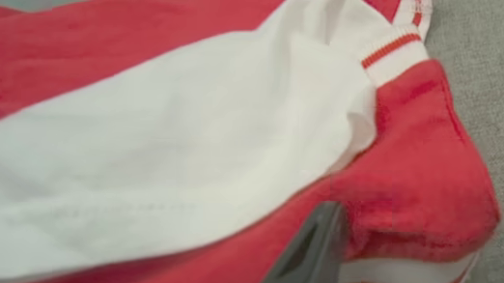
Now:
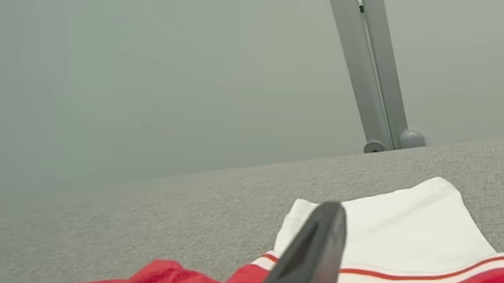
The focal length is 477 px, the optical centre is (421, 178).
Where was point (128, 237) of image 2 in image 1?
out of view
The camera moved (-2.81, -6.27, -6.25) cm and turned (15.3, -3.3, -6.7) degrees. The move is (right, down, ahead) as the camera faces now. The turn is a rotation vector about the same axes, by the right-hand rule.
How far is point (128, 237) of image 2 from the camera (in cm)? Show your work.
Match in image 1: out of view, so can't triangulate
Depth by eye: about 37.7 cm
